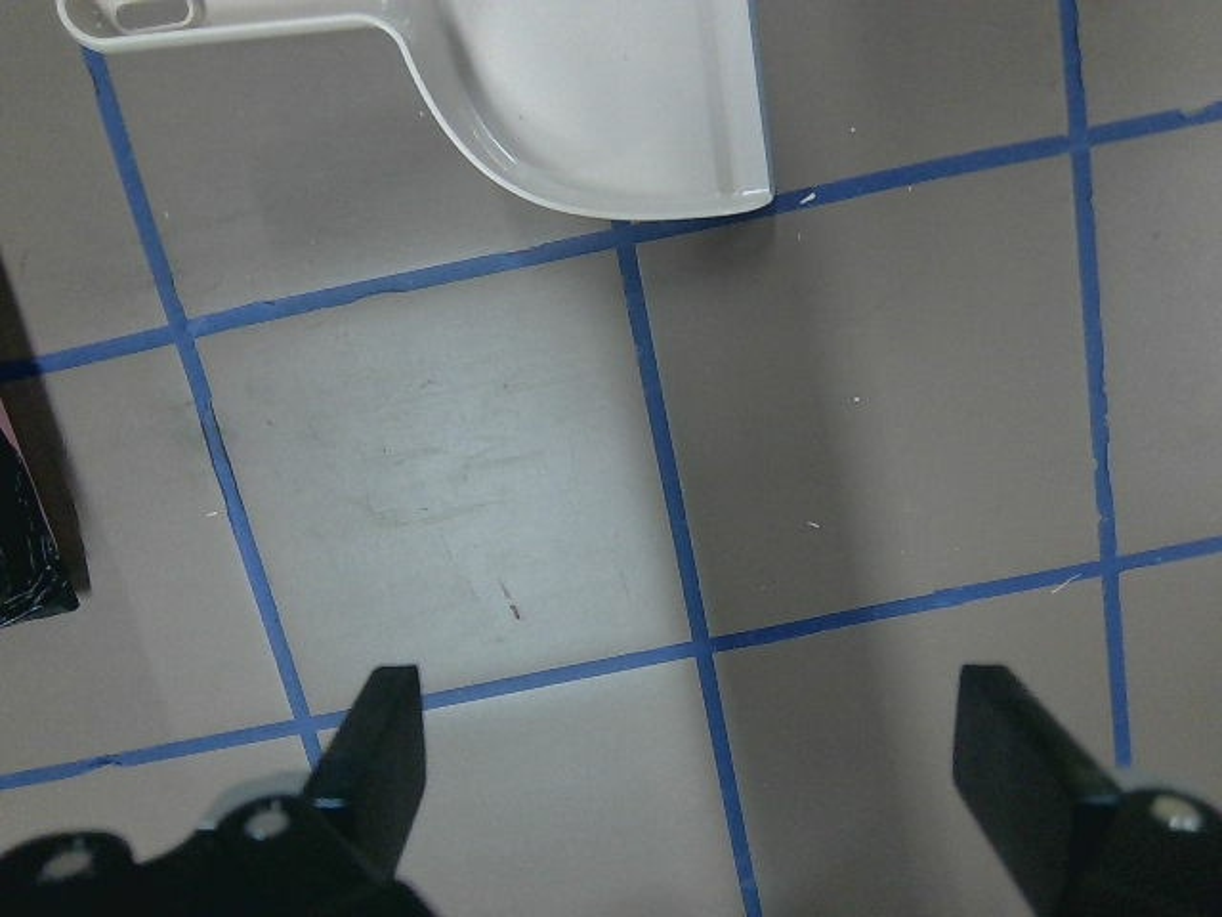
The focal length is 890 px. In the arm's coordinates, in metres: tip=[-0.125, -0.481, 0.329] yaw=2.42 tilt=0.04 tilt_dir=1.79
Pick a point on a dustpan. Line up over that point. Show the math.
Dustpan: pixel (613, 109)
Where the gripper would land: (639, 387)
Gap right in the image ~ -0.012 m
Gap up in the image ~ 0.140 m
Image right, in the arm's axes = (cos(yaw), sin(yaw)) = (cos(2.42), sin(2.42)) = (-0.751, 0.661)
Image up, in the arm's axes = (-sin(yaw), cos(yaw)) = (-0.661, -0.751)
Move = gap right * image right + gap up * image up = -0.012 * (-0.751, 0.661) + 0.140 * (-0.661, -0.751) = (-0.084, -0.113) m
New position = tip + move = (-0.125, -0.481) + (-0.084, -0.113) = (-0.209, -0.594) m
Length of the move = sqrt((-0.084)**2 + (-0.113)**2) = 0.141 m
Lined up already (within 0.02 m)? 0.141 >= 0.02, so no
